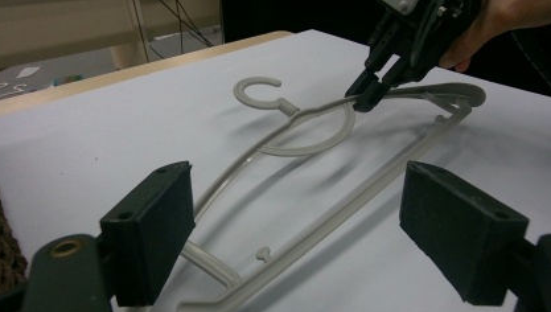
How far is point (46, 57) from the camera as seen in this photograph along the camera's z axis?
131.0 centimetres

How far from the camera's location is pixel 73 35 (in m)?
1.338

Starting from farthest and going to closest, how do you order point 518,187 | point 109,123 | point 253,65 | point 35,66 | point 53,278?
point 35,66
point 253,65
point 109,123
point 518,187
point 53,278

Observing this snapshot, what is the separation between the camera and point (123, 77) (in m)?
0.470

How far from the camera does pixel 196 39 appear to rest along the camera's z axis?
1761 millimetres

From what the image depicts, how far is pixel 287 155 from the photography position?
0.296 meters

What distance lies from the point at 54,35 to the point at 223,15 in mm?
776

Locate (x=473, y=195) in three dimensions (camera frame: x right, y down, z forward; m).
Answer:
(0.052, 0.010, 0.075)

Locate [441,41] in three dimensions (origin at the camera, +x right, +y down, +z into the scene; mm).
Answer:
(142, -98, 244)

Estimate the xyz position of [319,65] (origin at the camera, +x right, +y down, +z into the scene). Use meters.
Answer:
(0.075, -0.157, 0.496)

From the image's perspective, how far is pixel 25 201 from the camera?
0.237 meters

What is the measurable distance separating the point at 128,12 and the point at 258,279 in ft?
5.455

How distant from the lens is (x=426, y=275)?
0.667ft

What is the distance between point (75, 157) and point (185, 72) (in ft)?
0.741

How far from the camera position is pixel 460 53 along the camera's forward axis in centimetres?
25.1

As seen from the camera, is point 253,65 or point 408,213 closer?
point 408,213

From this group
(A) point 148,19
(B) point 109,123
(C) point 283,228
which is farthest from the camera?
(A) point 148,19

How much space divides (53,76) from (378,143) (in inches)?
86.45

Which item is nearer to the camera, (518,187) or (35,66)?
(518,187)

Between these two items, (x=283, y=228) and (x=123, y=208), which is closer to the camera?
(x=123, y=208)

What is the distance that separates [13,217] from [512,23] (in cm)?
44.4

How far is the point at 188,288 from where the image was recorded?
0.614 feet

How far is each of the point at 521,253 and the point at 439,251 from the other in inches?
0.79
